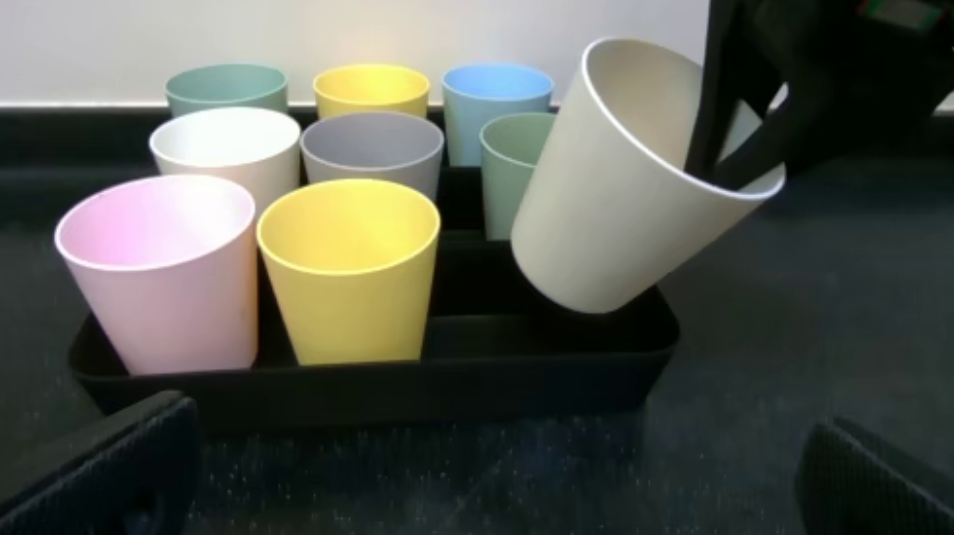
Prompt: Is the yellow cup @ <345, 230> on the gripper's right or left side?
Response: left

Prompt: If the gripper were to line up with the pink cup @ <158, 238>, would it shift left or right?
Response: left

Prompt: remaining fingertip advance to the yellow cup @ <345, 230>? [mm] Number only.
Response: 194

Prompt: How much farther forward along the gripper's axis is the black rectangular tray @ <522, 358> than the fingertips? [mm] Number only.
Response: 143

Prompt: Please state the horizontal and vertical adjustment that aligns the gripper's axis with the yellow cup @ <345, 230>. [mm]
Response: 70 to the left, 49 down

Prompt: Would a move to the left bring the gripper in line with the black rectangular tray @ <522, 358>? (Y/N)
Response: N

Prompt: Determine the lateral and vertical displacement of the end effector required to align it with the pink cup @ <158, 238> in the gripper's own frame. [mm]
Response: 151 to the left, 48 down

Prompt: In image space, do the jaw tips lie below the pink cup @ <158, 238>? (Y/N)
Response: Y

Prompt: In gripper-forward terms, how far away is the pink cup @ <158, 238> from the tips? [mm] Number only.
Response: 177

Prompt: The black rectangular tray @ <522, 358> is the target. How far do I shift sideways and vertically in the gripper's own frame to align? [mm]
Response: 13 to the right, 81 down

